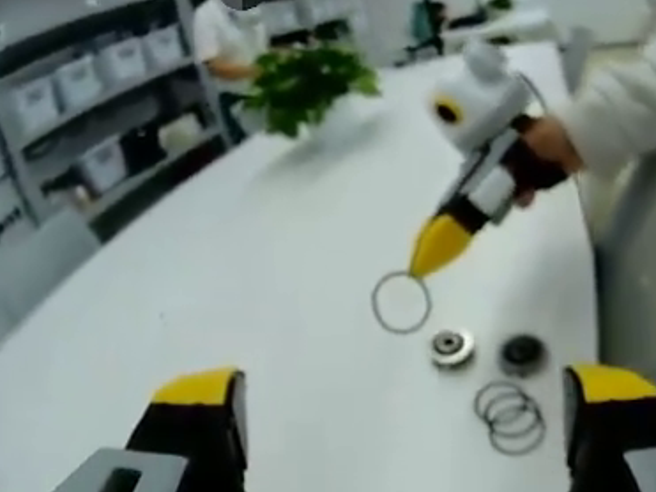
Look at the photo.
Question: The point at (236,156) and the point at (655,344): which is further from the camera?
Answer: It would be the point at (236,156).

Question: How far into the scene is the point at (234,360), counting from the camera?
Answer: Somewhere near 43.7cm.

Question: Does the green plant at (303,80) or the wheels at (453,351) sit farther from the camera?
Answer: The green plant is further.

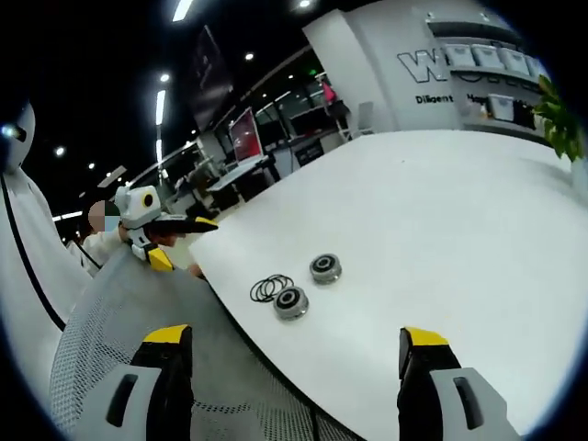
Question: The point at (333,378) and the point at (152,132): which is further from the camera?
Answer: It would be the point at (152,132).

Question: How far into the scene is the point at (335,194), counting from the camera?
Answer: Somewhere near 47.1cm.

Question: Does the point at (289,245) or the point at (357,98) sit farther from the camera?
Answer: The point at (357,98) is further.

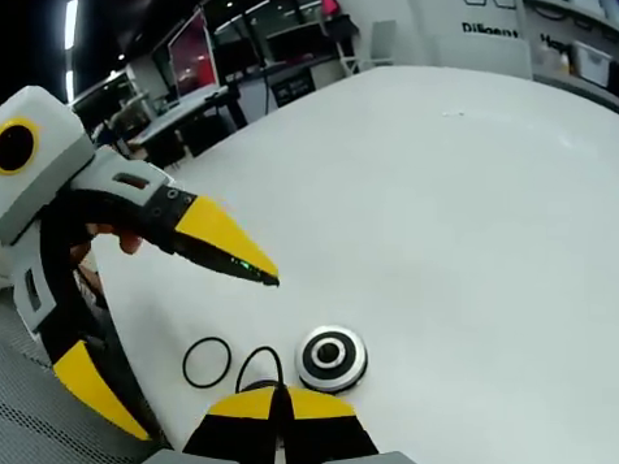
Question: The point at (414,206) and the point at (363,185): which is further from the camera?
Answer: It would be the point at (363,185).

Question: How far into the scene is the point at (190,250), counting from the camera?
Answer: Somewhere near 11.6cm.

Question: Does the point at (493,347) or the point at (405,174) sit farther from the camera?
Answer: The point at (405,174) is further.

